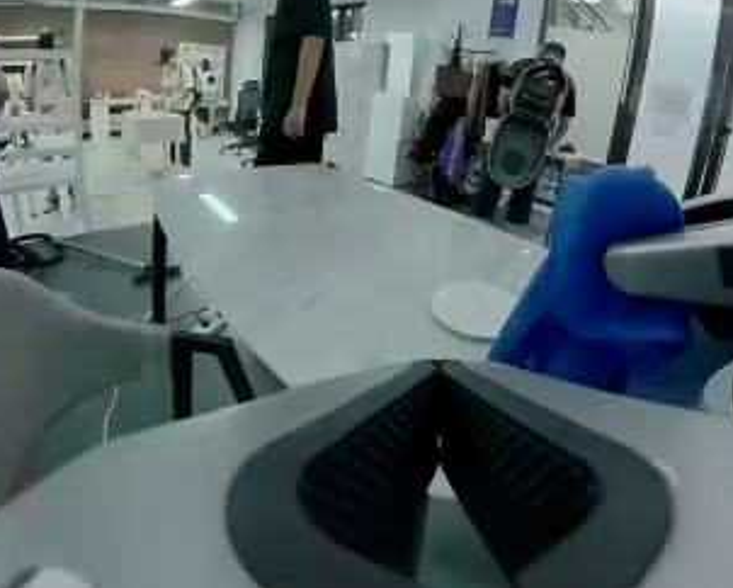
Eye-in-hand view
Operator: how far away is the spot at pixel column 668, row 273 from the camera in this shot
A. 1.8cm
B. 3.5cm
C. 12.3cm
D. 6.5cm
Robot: C. 12.3cm
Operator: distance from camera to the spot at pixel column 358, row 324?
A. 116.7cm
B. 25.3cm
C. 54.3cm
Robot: C. 54.3cm
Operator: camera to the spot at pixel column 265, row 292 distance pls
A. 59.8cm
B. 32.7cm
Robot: A. 59.8cm
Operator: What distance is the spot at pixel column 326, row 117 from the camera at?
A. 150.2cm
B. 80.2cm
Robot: A. 150.2cm
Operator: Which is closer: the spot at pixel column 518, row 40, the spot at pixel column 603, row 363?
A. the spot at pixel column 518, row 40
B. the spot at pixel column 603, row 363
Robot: B. the spot at pixel column 603, row 363
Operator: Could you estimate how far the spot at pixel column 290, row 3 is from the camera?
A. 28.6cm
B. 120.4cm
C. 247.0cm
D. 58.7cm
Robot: B. 120.4cm
